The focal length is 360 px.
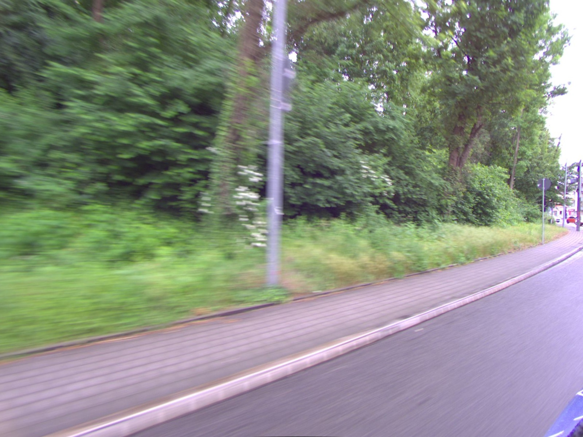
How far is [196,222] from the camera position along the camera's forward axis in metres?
9.55

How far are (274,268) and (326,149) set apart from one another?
6111 millimetres

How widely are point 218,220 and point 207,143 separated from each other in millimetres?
2229

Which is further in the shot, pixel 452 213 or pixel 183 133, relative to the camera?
pixel 452 213

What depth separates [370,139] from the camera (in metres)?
13.4

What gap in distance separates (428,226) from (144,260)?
11.0 metres

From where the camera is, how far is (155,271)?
5004mm

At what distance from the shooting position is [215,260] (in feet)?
19.5

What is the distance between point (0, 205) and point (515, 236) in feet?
54.5

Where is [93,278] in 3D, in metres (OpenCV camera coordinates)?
(-2.84, 0.82, 5.27)

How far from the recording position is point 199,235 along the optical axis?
806 centimetres

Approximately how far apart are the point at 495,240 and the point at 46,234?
1255cm

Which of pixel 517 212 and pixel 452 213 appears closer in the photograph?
pixel 452 213

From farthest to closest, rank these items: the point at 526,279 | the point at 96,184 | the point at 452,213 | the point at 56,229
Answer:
the point at 452,213
the point at 96,184
the point at 526,279
the point at 56,229

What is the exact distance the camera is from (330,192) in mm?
10814

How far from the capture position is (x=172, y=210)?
31.1ft

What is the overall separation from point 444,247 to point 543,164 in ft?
113

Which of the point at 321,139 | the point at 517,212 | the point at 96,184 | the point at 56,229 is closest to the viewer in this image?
the point at 56,229

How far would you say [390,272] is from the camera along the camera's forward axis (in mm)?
7666

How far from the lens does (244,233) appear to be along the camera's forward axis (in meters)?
7.48

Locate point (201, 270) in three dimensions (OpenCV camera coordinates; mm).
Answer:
(-1430, 793, 5793)

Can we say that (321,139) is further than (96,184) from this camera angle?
Yes

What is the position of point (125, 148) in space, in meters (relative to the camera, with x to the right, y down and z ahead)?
(-3.68, -1.50, 8.08)
